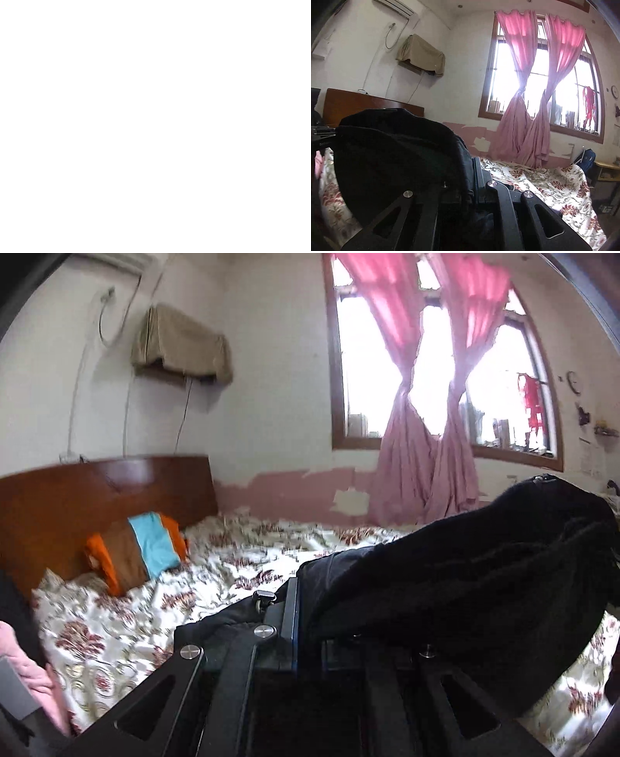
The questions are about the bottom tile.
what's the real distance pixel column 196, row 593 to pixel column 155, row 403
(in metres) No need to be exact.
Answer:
The distance is about 1.14 m.
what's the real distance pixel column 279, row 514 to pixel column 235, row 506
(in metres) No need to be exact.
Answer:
The distance is about 0.34 m.
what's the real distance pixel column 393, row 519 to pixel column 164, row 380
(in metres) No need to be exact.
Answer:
The distance is about 1.65 m.
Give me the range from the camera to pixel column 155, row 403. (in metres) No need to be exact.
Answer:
It's roughly 1.07 m from the lens.
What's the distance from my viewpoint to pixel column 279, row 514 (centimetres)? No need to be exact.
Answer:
Its depth is about 158 cm.
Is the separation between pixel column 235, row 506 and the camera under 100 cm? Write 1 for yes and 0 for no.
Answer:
0
